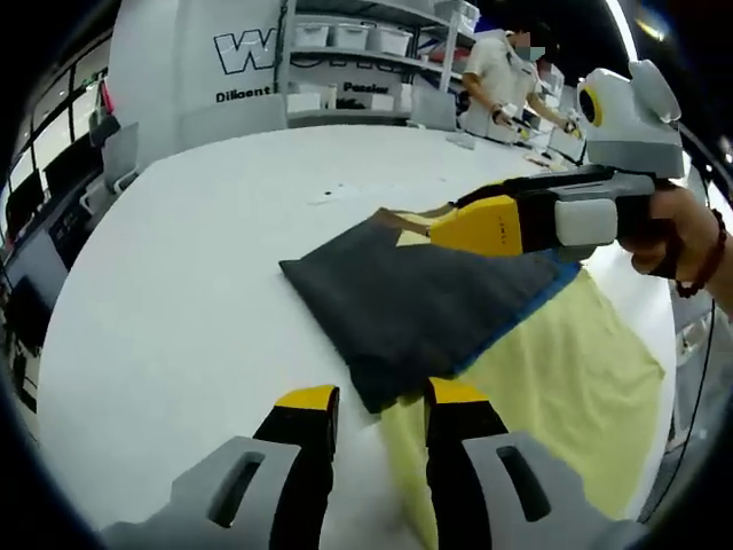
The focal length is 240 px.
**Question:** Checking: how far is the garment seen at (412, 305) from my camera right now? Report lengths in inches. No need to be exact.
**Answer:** around 7 in

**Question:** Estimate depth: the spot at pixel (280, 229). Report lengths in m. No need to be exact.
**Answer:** around 0.25 m

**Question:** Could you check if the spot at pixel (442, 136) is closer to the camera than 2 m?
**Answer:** yep

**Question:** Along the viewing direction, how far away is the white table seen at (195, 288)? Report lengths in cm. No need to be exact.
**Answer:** around 18 cm

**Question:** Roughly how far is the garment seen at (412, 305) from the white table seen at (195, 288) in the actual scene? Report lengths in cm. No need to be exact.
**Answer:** around 19 cm

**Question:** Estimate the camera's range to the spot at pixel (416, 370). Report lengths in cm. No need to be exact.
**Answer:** around 15 cm

